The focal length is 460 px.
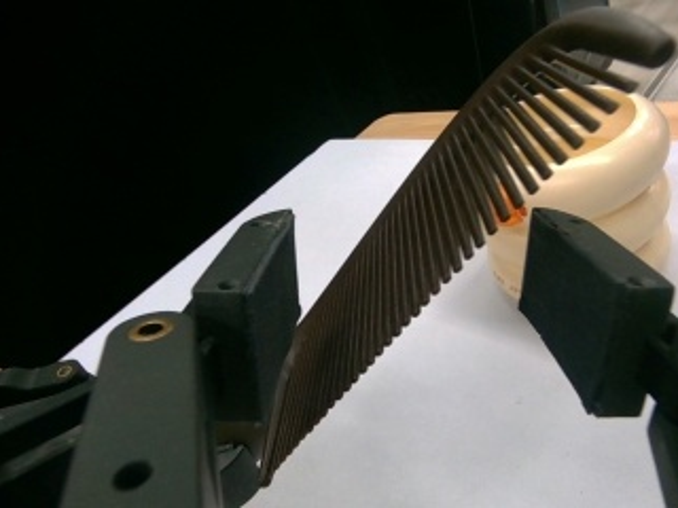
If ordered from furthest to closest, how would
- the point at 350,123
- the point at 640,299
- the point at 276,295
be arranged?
1. the point at 350,123
2. the point at 276,295
3. the point at 640,299

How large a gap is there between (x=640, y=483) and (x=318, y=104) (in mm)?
1339

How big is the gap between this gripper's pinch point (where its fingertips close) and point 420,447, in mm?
157

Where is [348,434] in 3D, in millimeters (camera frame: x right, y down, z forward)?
(6, 102, 260)

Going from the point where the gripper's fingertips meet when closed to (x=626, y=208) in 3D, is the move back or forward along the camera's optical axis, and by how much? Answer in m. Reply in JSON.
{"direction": "forward", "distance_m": 0.098}

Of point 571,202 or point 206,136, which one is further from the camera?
point 206,136

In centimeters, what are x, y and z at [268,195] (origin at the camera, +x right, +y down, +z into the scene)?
(-8.3, -7.0, 55.9)

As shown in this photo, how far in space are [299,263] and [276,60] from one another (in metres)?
1.031

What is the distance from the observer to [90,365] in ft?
1.407

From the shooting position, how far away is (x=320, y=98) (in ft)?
4.563

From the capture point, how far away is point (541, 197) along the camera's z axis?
8.12 inches

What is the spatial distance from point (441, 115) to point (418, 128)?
0.035 m

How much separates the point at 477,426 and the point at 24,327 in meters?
1.170

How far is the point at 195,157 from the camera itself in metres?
1.225

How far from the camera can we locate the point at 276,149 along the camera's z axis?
4.425ft

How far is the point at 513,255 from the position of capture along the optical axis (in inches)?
9.58

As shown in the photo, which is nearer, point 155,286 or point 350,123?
point 155,286

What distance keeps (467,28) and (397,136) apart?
0.850 m

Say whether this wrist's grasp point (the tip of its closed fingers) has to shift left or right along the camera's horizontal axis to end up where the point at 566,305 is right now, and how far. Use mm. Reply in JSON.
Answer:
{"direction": "right", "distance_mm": 27}

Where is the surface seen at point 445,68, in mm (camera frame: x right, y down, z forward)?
(321, -555, 1352)

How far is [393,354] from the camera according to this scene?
0.291m

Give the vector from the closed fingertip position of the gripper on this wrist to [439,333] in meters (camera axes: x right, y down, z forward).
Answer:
(0.045, 0.044, 0.176)

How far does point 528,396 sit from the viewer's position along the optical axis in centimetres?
22.9

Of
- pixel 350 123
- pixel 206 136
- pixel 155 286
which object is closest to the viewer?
pixel 155 286

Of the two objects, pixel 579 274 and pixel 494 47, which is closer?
pixel 579 274

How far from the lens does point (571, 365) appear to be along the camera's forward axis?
0.087 meters

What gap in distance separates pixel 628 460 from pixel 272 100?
4.160ft
